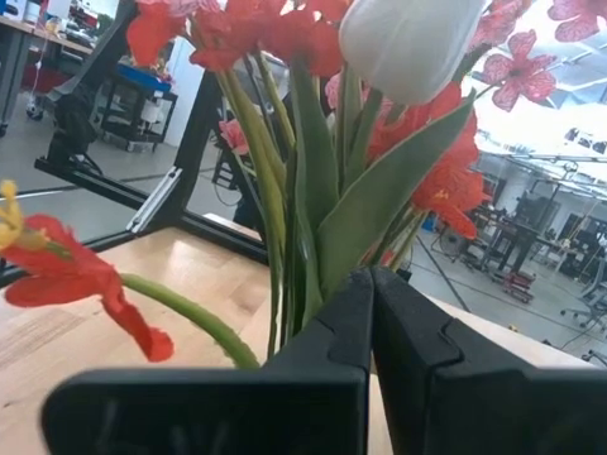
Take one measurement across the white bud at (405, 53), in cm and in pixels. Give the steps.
True size ≈ 3.1 cm
Edge pixels: (342, 53), (464, 53)
Apparent size = 464 - 342 = 122 px
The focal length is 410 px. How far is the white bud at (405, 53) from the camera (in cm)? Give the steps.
Distance from the camera = focal length · true size / apparent size = 410 · 3.1 / 122 = 10.4 cm
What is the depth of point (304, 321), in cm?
13.2
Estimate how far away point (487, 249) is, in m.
4.619
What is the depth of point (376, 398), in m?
0.491
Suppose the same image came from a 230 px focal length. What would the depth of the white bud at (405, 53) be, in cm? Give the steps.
Distance from the camera = focal length · true size / apparent size = 230 · 3.1 / 122 = 5.8 cm
